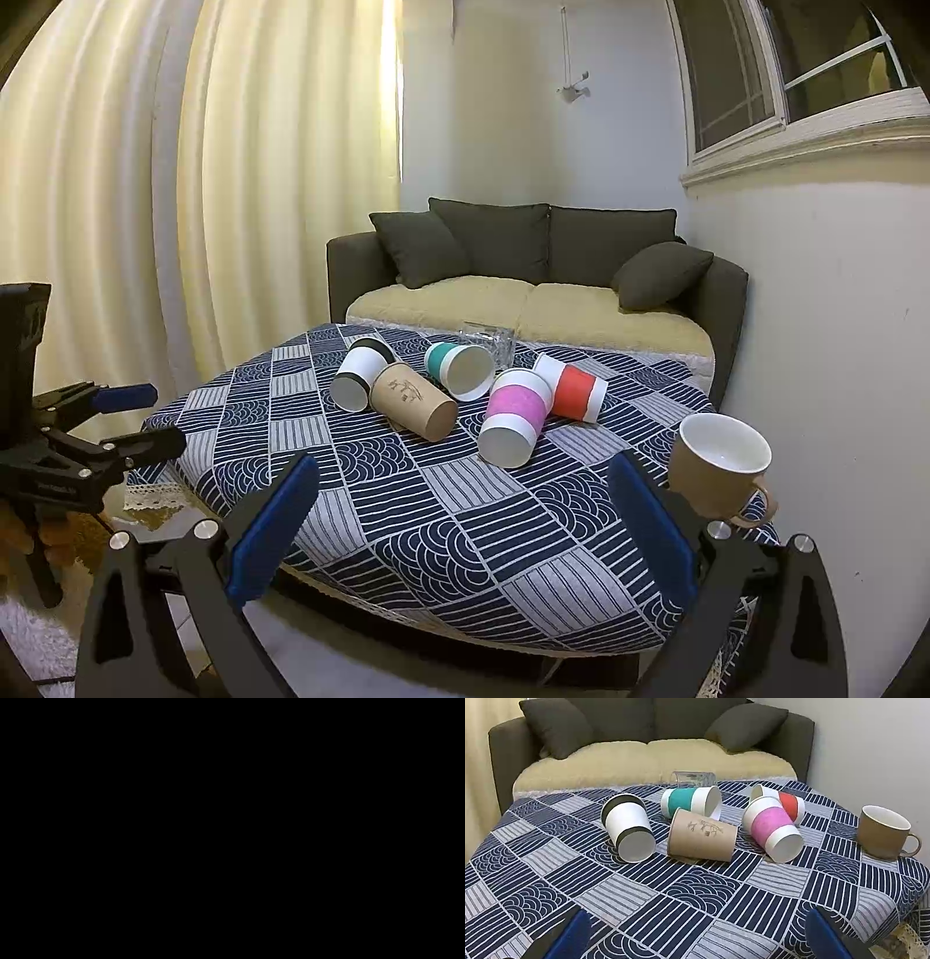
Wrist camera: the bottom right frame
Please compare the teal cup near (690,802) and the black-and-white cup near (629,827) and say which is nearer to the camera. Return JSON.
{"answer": "black-and-white cup"}

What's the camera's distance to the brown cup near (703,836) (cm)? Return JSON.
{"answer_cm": 35.0}

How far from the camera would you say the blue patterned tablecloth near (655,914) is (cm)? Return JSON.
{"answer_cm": 27.9}

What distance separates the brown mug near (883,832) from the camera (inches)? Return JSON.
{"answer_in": 14.5}

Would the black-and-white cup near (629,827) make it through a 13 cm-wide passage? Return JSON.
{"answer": true}

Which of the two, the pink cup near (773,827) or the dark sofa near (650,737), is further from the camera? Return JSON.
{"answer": "dark sofa"}

